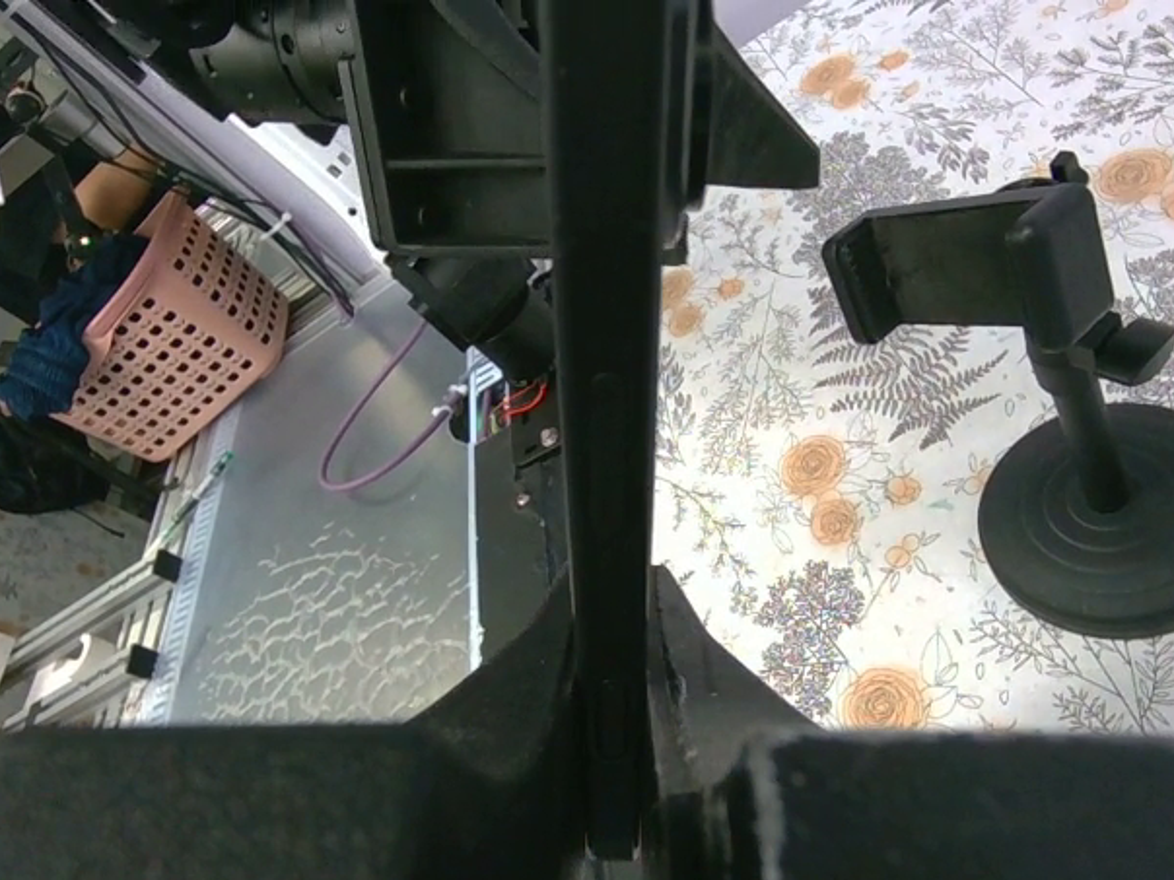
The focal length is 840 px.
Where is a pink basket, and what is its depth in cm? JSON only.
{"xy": [183, 338], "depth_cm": 88.9}
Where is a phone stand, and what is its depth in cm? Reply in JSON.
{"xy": [1122, 515], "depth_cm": 36.3}
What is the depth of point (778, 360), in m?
0.539
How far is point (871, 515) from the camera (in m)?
0.447
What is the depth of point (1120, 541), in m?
0.358
